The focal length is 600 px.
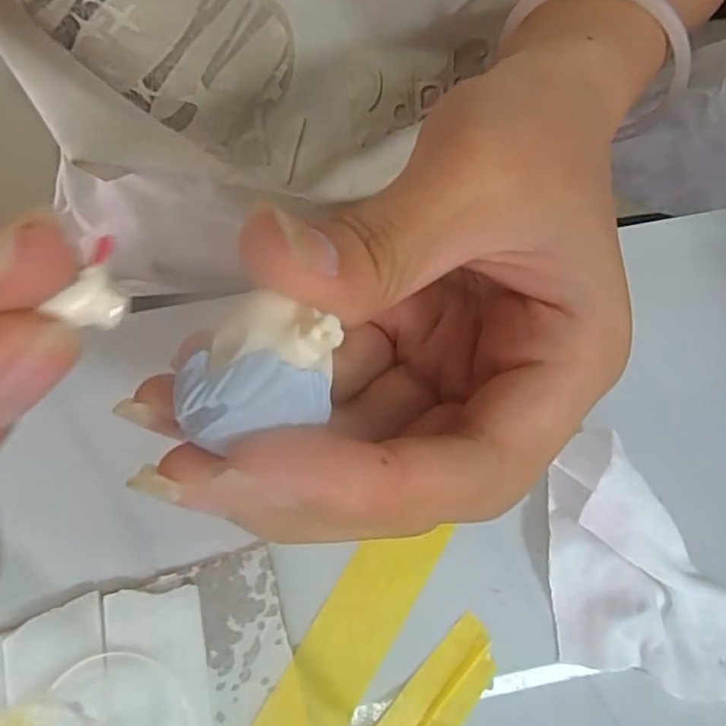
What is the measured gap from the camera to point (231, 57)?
0.215 meters

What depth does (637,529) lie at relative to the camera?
0.465 feet

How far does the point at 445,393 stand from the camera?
126 mm

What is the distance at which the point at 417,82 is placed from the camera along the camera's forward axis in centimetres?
26.5

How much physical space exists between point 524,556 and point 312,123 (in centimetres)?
19.4

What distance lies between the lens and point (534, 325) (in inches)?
4.32

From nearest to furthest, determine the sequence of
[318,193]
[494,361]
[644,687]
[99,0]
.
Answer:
1. [494,361]
2. [644,687]
3. [99,0]
4. [318,193]

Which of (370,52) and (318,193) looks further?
(318,193)

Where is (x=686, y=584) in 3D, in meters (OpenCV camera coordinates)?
(0.078, 0.053, 0.141)

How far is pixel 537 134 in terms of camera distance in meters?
0.112

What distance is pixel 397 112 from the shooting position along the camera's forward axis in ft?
0.881

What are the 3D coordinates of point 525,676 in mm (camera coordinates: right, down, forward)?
(41, 80, 151)

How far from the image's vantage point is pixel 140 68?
0.214m

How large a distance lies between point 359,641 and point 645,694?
7.0 cm

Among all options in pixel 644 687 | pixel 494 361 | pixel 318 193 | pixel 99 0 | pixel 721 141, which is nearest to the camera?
pixel 494 361

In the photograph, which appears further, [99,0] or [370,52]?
[370,52]

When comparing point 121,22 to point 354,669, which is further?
point 121,22

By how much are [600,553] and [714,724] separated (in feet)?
0.153

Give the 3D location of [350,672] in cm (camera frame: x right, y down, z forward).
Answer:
(-0.3, 7.7, 14.9)

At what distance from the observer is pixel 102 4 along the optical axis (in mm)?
192

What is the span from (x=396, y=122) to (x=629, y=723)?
23.8 centimetres

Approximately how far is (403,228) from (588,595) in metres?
0.104
